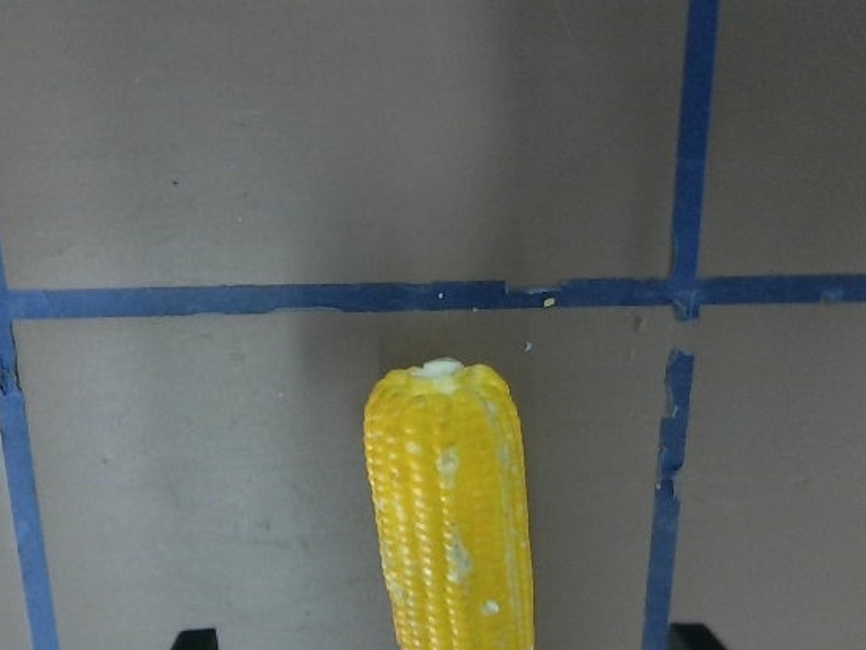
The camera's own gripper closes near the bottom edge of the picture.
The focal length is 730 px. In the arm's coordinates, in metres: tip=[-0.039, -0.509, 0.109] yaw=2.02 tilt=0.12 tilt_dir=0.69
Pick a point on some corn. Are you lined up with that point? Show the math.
Corn: at (444, 437)
Spot straight below the gripper: (414, 515)
Gap right in the picture ≈ 0.009 m
Gap up in the picture ≈ 0.026 m
Picture right, in the arm's axes = (cos(yaw), sin(yaw)) = (cos(2.02), sin(2.02)) = (-0.434, 0.901)
Picture up, in the arm's axes = (-sin(yaw), cos(yaw)) = (-0.901, -0.434)
Move = gap right × picture right + gap up × picture up = 0.009 × (-0.434, 0.901) + 0.026 × (-0.901, -0.434) = (-0.027, -0.003) m
Target = tip + move = (-0.039, -0.509) + (-0.027, -0.003) = (-0.066, -0.512) m
Distance to move = √((-0.027)² + (-0.003)²) = 0.027 m
Lined up (within 0.02 m)? 0.027 ≥ 0.02, so no
